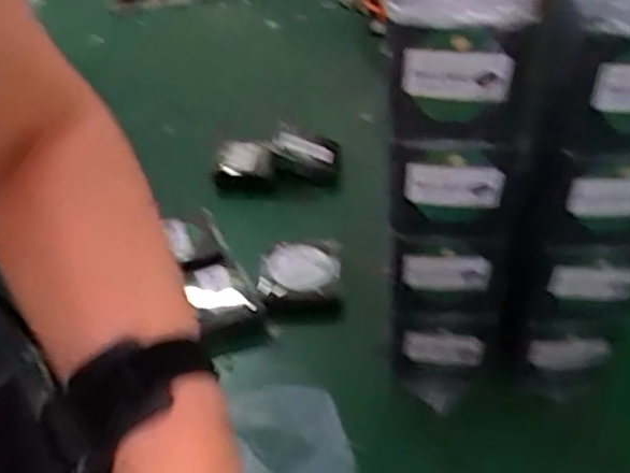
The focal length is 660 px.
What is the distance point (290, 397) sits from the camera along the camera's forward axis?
0.74m

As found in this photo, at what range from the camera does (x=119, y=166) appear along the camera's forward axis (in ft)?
1.01

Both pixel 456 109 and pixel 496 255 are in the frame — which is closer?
pixel 456 109

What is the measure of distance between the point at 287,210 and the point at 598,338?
1.05m

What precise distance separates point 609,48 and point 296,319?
3.128 feet

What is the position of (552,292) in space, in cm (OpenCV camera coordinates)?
(41.3, 9.8, 115.4)

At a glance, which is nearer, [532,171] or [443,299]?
[532,171]

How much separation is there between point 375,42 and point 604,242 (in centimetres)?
195.9

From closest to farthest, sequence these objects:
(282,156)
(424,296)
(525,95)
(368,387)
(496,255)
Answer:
(525,95)
(496,255)
(424,296)
(368,387)
(282,156)

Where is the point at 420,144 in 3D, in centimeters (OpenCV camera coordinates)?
(16.8, -14.5, 104.7)

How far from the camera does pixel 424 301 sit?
1247mm

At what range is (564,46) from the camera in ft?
2.82

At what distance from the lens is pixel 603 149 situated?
95.3 centimetres

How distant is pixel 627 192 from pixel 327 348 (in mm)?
759

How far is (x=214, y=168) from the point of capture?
2086mm

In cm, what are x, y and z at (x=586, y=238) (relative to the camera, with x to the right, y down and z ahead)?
(43.7, 0.3, 106.5)

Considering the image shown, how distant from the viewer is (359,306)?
1510mm

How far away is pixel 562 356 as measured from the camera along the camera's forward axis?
1244 millimetres

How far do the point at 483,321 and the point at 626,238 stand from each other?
0.30 m

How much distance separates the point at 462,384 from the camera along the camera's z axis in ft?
4.54

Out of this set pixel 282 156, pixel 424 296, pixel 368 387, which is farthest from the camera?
pixel 282 156

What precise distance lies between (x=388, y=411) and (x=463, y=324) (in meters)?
0.25

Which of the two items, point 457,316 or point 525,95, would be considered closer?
point 525,95
